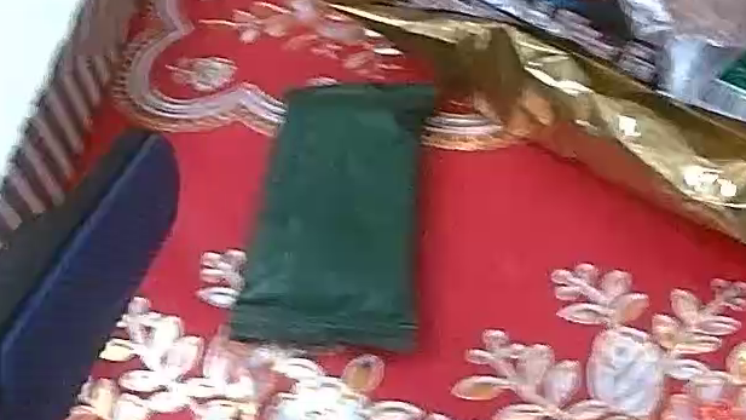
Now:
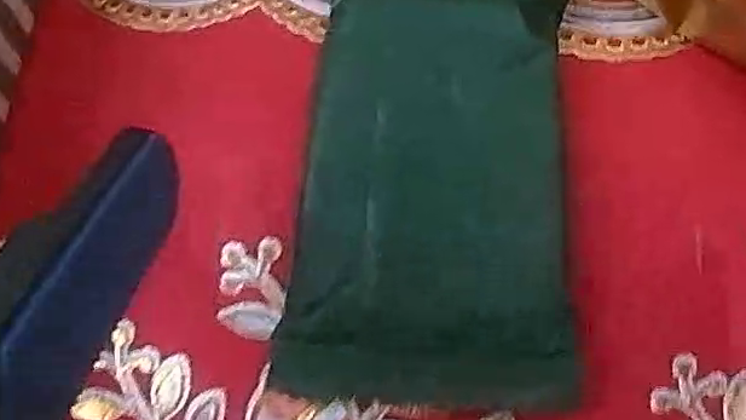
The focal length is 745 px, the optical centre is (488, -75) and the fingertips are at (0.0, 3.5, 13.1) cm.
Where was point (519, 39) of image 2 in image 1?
[391, 133]
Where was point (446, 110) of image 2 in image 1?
[343, 175]
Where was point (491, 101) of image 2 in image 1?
[371, 170]
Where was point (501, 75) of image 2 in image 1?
[378, 154]
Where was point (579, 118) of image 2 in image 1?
[436, 184]
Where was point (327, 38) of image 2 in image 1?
[277, 134]
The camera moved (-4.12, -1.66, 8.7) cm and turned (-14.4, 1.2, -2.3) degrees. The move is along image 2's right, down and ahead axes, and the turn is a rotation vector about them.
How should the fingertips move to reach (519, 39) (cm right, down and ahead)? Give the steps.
Match in image 1: (391, 133)
Lens distortion: small
With the camera's turn undone = (391, 133) rotated by (14.4, -1.2, 2.3) degrees = (374, -63)
Parallax in x = 374 − 519 = -145 px
Pixels from centre = 374 − 488 = -114 px
Depth = (focal length × move right − pixels from centre × move ahead) ÷ parallax = (745 × (-4.12) − (-114) × 8.7) ÷ (-145) = (-3069.4 − (-991.8)) ÷ (-145) = -2077.6 ÷ (-145) = 14.3 cm
Right of the camera = (x − centre x) × depth ÷ focal length = (519 − 488) × 14.3 ÷ 745 = 0.6 cm
Down from the camera = (y − centre y) × depth ÷ focal length = (39 − (-75)) × 14.3 ÷ 745 = 2.2 cm
From the fingertips = (right, down, depth) − fingertips = (0.6, 2.2, 14.3) − (0.0, 3.5, 13.1) = (0.6, -1.3, 1.2) cm
Would closing now pinch that exact spot? no
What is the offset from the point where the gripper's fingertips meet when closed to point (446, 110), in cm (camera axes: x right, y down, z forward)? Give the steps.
Match in image 1: (343, 175)
Lens distortion: too large to triangulate
Estimated depth ≈ 13.4 cm
Right of the camera = (x − centre x) × depth ÷ focal length = (446 − 488) × 13.4 ÷ 745 = -0.8 cm
Down from the camera = (y − centre y) × depth ÷ focal length = (110 − (-75)) × 13.4 ÷ 745 = 3.3 cm
From the fingertips = (right, down, depth) − fingertips = (-0.8, 3.3, 13.4) − (0.0, 3.5, 13.1) = (-0.8, -0.2, 0.3) cm
Would closing now pinch that exact spot? yes
